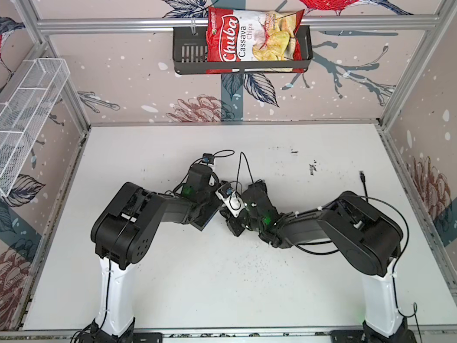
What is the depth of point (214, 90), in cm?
119.1
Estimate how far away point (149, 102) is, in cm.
122.5
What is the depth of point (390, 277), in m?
0.568
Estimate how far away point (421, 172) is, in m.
1.074
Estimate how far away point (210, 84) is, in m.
1.170
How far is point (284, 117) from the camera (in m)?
1.283
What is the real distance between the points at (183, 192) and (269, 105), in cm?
58.1
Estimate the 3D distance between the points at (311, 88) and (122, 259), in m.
0.934
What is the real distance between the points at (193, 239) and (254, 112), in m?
0.579
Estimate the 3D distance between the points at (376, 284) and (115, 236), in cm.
46.9
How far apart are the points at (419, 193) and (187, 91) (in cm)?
89.6
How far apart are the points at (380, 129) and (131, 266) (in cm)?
111.2
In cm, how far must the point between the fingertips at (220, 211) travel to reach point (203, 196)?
11.8
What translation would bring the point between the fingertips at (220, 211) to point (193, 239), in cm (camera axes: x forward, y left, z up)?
-4.9, 8.1, -7.5
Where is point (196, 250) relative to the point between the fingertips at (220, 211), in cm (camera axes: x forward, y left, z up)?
-6.9, 7.0, -9.9
